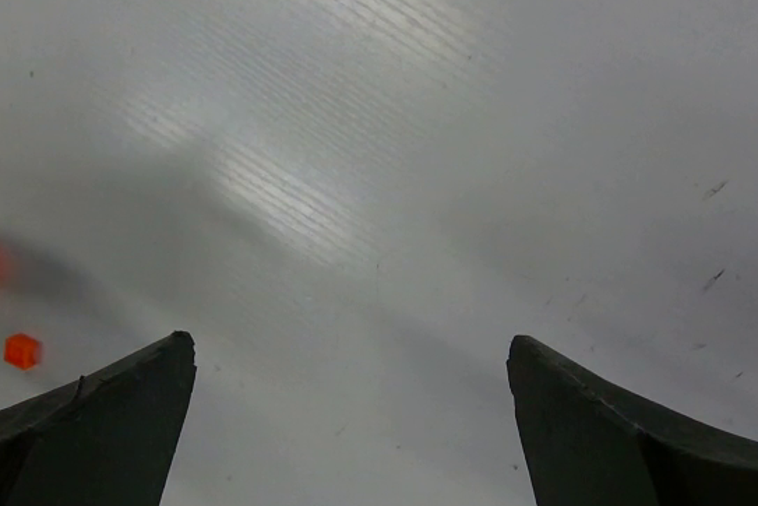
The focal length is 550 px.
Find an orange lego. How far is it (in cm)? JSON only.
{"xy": [20, 347], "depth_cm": 33.0}
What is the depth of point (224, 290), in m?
0.29
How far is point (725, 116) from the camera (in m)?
0.21
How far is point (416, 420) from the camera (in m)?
0.28
